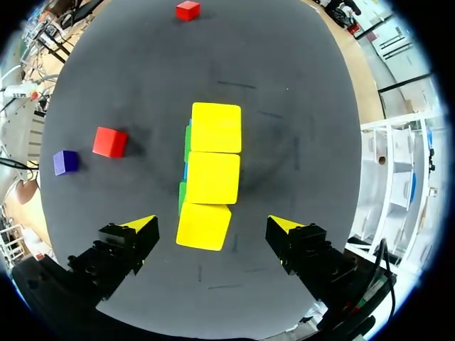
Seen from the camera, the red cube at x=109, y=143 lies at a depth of 130 millimetres.
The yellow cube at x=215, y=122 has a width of 29 millimetres.
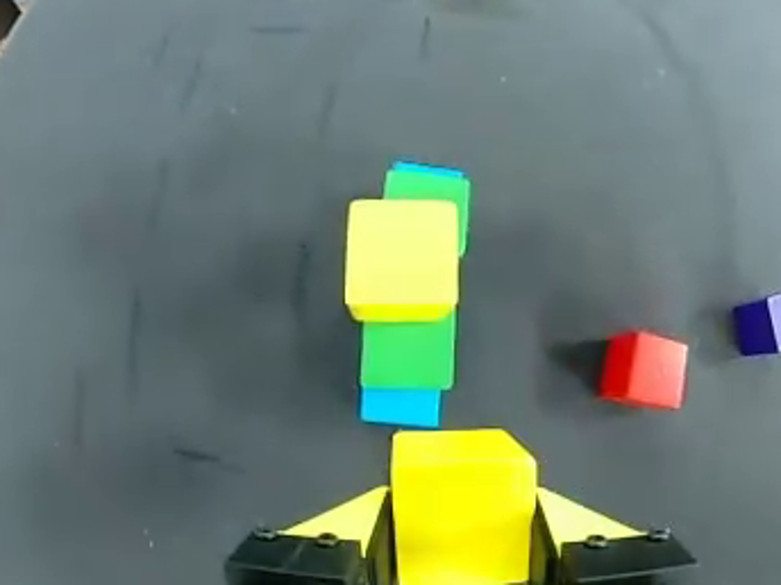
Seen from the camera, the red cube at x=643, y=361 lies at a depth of 199 millimetres.
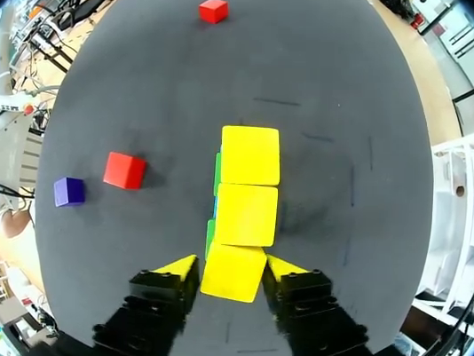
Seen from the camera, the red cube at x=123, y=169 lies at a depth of 149 millimetres.
